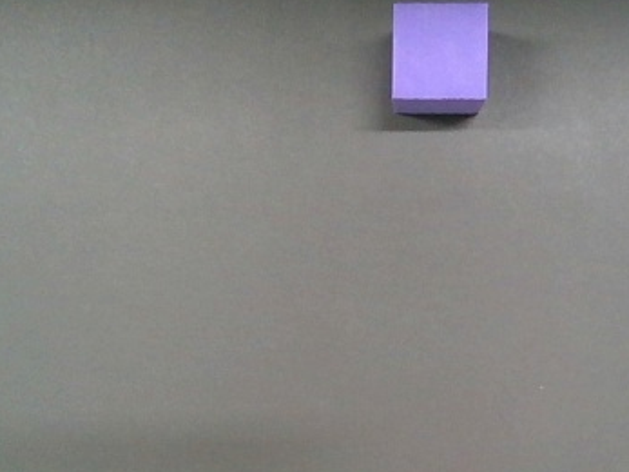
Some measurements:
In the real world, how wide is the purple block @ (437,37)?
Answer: 5.9 cm
